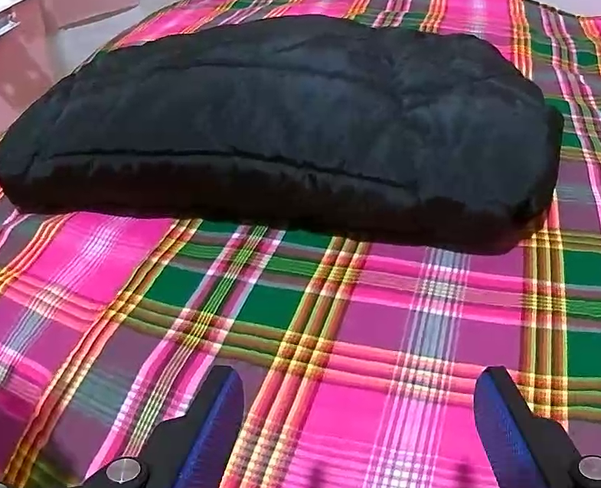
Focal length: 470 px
(1) How much farther than the black puffy jacket at [282, 128] is the surface at [501, 19] from the camera? Round it.
Solution: Around 14 inches.
